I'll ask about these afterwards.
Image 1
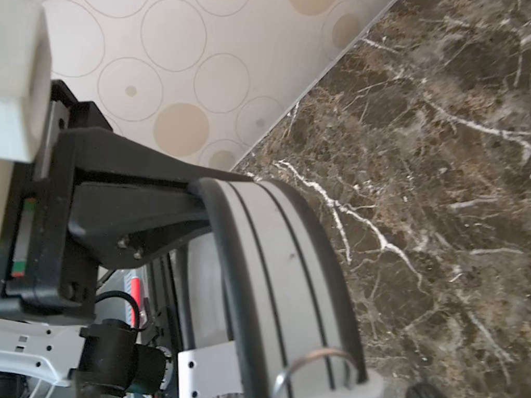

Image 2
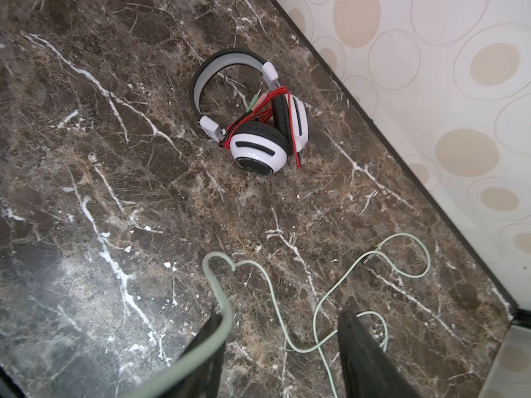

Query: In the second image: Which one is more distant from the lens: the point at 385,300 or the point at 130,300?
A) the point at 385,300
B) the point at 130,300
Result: A) the point at 385,300
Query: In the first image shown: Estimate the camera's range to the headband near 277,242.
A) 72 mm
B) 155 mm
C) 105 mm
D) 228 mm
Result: C) 105 mm
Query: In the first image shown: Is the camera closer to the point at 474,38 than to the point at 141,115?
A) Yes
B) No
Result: A) Yes
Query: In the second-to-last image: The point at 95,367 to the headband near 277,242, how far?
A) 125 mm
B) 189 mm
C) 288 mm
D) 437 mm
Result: D) 437 mm
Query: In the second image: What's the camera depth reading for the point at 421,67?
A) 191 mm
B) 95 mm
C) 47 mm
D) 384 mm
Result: D) 384 mm
